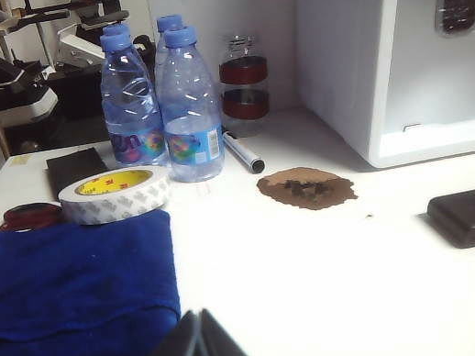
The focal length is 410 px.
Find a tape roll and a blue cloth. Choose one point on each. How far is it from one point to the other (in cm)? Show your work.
Tape roll: pixel (114, 194), depth ≈ 39.7 cm
Blue cloth: pixel (47, 311), depth ≈ 30.1 cm
Offset across the image ≈ 9.4 cm
Depth offset = 39.7 - 30.1 = 9.6 cm
Total distance = √(offset across the image² + depth offset²) = √(9.4² + 9.6²) = 13.4 cm
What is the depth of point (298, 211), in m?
0.412
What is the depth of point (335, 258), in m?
0.347
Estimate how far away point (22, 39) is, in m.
3.171
